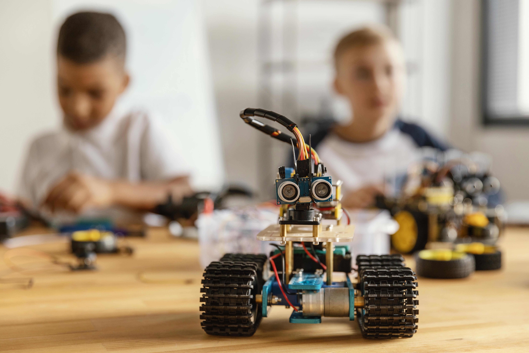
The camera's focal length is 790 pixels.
The wooden platform plate at <307, 234> from the black wire sleeve at <268, 116>, distance?
Answer: 93 mm
So how far is the point at <480, 226> from the robot chassis at <304, 268>?
Answer: 324 mm
How far does the camera sit from the red wire at <280, 280>?
Answer: 619 mm
So is the point at <234, 275> further from the camera than 370 mm, would you say? (yes/no)
Answer: yes
Which one is deeper in the image, the point at <399, 247> or the wooden platform plate?
Answer: the point at <399, 247>
the depth at the black wire sleeve at <268, 116>?
Answer: 589 mm
Camera-to-robot chassis at <304, 268> range?
Answer: 633 mm
